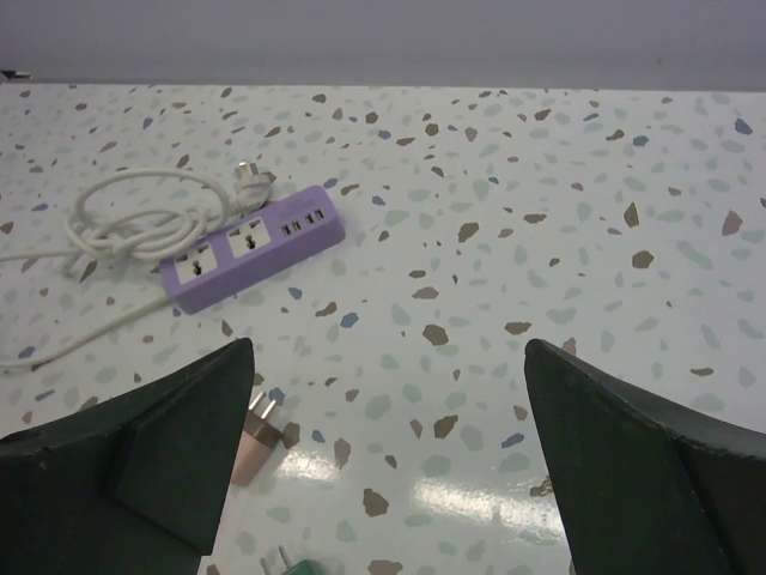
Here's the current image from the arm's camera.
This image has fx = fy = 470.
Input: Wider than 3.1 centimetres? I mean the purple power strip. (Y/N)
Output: Y
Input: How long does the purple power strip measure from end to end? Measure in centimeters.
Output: 15.6 centimetres
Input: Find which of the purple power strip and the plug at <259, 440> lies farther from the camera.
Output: the purple power strip
